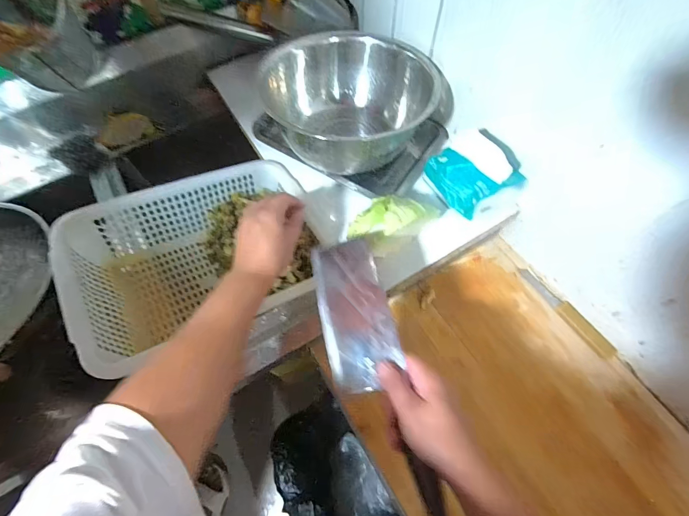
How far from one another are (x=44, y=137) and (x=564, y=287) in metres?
0.965

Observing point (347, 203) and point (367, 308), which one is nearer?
point (367, 308)

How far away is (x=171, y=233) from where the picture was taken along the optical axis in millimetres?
577

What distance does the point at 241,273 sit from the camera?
373 millimetres

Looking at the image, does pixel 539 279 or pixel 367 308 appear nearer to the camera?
pixel 367 308

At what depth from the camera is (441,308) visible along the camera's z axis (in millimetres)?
570

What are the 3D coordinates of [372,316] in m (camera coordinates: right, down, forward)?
(0.031, 0.064, 0.380)

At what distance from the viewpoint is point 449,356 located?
0.542 m

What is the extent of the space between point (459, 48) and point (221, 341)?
0.512 meters

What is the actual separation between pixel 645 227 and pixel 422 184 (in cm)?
29.1

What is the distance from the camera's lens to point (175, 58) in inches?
27.42

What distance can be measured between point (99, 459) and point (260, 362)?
278 millimetres

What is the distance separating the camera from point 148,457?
0.232 m

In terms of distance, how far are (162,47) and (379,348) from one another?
715 mm

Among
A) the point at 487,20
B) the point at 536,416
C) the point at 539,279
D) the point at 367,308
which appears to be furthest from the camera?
the point at 539,279

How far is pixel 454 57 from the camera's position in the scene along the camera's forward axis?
1.717 ft

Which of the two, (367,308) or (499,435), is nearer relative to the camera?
(367,308)

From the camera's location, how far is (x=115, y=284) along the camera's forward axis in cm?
52.8

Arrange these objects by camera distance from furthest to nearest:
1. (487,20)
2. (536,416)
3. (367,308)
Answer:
(536,416) → (487,20) → (367,308)

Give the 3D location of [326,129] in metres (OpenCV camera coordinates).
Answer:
(-0.034, -0.238, 0.641)

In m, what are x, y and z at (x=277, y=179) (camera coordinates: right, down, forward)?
(-0.115, -0.134, 0.591)

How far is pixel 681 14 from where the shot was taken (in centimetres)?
28.7

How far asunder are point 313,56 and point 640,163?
444 mm
